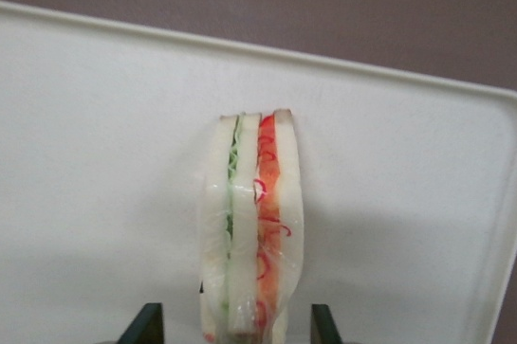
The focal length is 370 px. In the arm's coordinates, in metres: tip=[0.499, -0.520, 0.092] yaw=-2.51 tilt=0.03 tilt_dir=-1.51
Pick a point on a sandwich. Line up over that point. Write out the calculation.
Sandwich: at (249, 243)
Spot straight below the gripper: (240, 305)
Gap right in the picture ≈ 0.004 m
Gap up in the picture ≈ 0.029 m
Picture right, in the arm's axes = (cos(yaw), sin(yaw)) = (cos(-2.51), sin(-2.51)) = (-0.807, -0.590)
Picture up, in the arm's axes = (-sin(yaw), cos(yaw)) = (0.590, -0.807)
Move = gap right · picture right + gap up · picture up = 0.004 · (-0.807, -0.590) + 0.029 · (0.590, -0.807) = (0.014, -0.026) m
New position = tip + move = (0.499, -0.520) + (0.014, -0.026) = (0.513, -0.546) m
Length of the move = √(0.014² + (-0.026)²) = 0.030 m
Lined up before moving (within 0.02 m)? 0.030 ≥ 0.02, so no
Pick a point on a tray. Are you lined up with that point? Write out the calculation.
Tray: at (75, 157)
Spot straight below the gripper: (240, 305)
Gap right in the picture ≈ -0.109 m
Gap up in the picture ≈ 0.070 m
Picture right, in the arm's axes = (cos(yaw), sin(yaw)) = (cos(-2.51), sin(-2.51)) = (-0.807, -0.590)
Picture up, in the arm's axes = (-sin(yaw), cos(yaw)) = (0.590, -0.807)
Move = gap right · picture right + gap up · picture up = -0.109 · (-0.807, -0.590) + 0.070 · (0.590, -0.807) = (0.129, 0.008) m
New position = tip + move = (0.499, -0.520) + (0.129, 0.008) = (0.628, -0.512) m
Length of the move = √(0.129² + 0.008²) = 0.129 m
Lined up (within 0.02 m)? 0.129 ≥ 0.02, so no
